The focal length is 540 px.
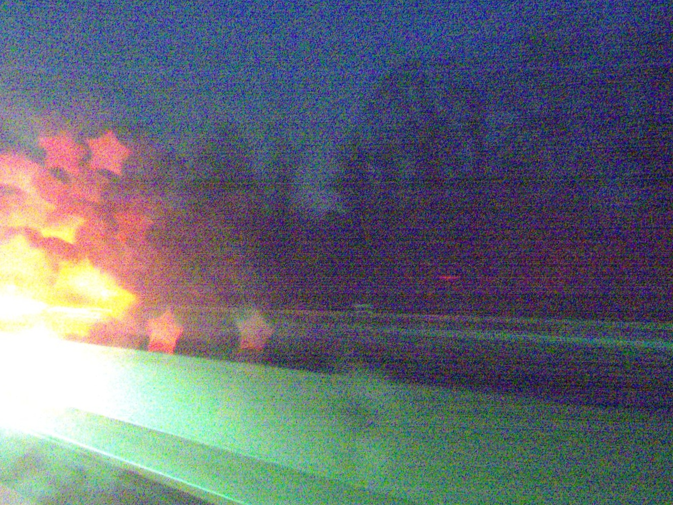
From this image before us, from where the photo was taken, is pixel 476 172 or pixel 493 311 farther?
pixel 476 172

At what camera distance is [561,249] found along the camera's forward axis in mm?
50622

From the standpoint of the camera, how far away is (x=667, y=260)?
36730mm

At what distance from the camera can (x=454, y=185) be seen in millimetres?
66795

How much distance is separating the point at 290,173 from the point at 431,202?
1746cm

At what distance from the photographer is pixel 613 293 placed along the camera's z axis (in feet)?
116

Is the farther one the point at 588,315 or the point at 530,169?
the point at 530,169

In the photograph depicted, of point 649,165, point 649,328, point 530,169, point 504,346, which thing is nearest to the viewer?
point 504,346

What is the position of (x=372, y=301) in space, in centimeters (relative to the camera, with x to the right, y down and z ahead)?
(271, 366, 4241)

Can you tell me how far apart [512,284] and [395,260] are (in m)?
8.18

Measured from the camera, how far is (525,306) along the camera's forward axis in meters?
36.4

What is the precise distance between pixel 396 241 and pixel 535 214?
9985 mm

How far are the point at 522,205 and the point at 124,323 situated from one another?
30452mm

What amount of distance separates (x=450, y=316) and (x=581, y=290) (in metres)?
9.13

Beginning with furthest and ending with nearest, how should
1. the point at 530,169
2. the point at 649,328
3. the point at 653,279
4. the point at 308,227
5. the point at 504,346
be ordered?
the point at 308,227 → the point at 530,169 → the point at 653,279 → the point at 649,328 → the point at 504,346

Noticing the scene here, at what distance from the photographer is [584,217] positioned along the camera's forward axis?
170 feet

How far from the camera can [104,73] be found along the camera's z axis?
1205 millimetres

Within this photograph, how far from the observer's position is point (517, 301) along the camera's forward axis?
37.2 meters

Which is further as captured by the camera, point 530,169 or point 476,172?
point 476,172

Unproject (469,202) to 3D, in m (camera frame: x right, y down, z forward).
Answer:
(15.54, -5.76, 67.03)

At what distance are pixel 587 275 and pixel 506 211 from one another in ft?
23.2

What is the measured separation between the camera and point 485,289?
130 ft

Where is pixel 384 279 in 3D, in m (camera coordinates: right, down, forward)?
(3.73, 2.14, 44.37)
